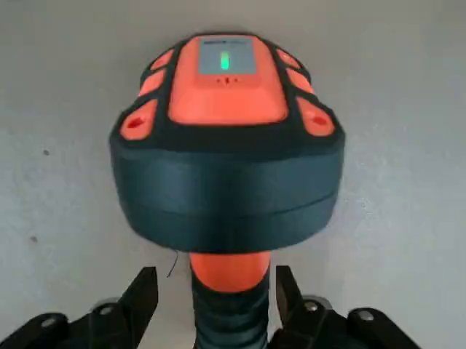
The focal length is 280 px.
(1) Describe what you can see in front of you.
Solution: A handheld device with a wide dark head and orange panels is in the middle of the view, with a small grey screen showing a green light near its top. Its ridged dark handle extends down between two black gripper fingers. The background is a plain, light grey surface with a few small specks.
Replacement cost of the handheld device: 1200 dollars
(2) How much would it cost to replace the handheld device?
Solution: 1200 dollars
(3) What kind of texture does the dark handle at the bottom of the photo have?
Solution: Ridged
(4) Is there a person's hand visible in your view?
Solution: No
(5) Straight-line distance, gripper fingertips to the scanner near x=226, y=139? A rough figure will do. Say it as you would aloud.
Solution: Four inches.
